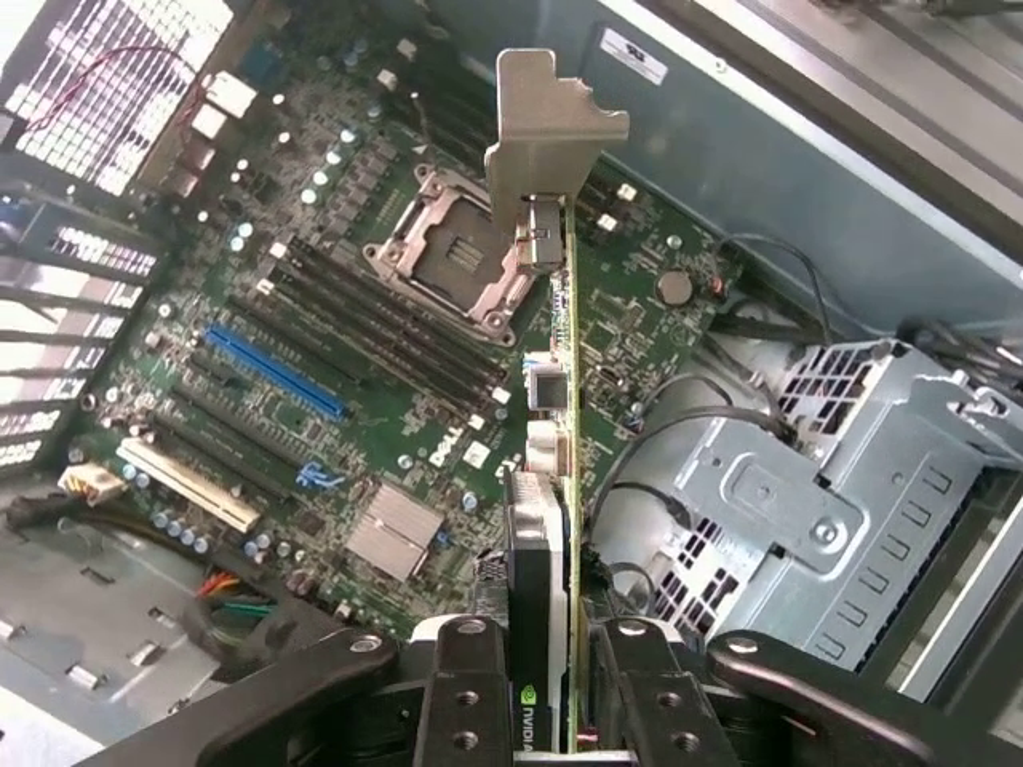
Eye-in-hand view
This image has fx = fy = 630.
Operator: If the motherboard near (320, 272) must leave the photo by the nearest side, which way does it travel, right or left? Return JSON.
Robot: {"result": "left"}
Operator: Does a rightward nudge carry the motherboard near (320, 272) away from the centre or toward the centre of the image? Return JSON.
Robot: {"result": "toward the centre"}
